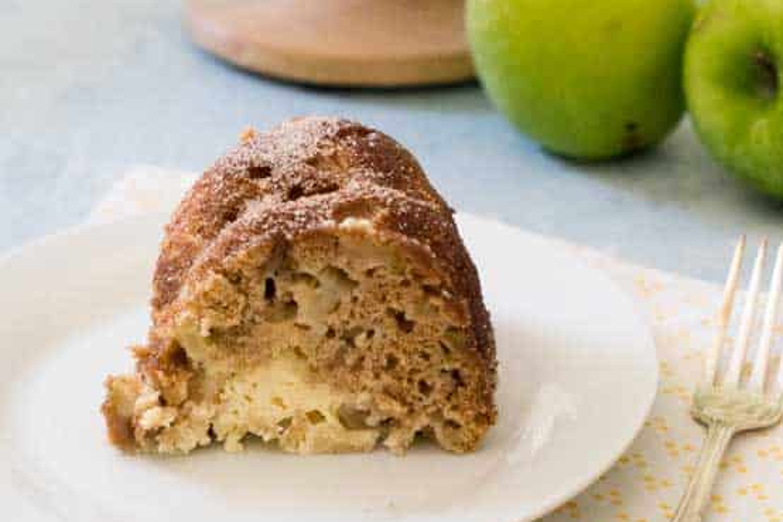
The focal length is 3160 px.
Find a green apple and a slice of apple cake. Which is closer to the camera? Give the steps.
Green apple: at (585, 31), depth: about 102.3 cm
Slice of apple cake: at (310, 306), depth: about 81.7 cm
Compare the depths: 81.7 < 102.3
Answer: slice of apple cake
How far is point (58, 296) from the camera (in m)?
0.877
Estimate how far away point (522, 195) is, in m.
1.037
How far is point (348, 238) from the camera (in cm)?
80.6
